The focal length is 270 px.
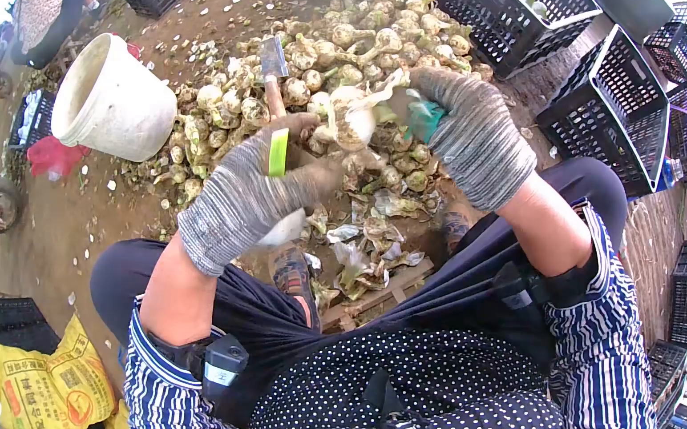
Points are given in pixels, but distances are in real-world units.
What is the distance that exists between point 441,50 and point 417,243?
1.450ft

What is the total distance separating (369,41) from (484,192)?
473mm

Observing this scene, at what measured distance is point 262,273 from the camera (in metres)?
0.638

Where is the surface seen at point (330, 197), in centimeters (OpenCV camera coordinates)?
(-3.1, -4.0, 64.3)

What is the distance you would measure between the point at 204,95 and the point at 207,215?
18.23 inches

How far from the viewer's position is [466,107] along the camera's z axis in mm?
154

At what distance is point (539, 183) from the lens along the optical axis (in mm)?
162

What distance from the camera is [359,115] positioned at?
194 millimetres

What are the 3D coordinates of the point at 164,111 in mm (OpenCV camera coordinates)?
(-489, -272, 589)

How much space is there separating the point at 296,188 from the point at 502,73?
63.0 centimetres

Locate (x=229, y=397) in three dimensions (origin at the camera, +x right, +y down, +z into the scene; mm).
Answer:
(-141, 229, 261)

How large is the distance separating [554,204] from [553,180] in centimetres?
13.1

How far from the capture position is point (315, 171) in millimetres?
187

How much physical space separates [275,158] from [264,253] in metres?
0.489

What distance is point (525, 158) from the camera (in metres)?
0.150

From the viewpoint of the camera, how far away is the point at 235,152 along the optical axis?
0.624 ft

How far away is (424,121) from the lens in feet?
0.562

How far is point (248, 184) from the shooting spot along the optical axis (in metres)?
0.181
